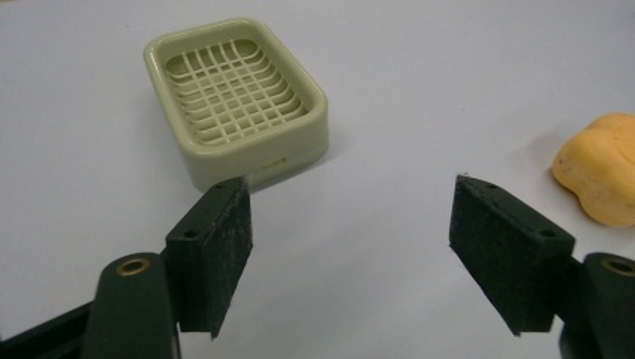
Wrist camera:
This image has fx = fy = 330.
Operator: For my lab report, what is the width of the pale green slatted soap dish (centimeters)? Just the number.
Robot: 8.3
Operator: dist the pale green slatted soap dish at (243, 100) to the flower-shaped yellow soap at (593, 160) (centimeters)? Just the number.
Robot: 19.9
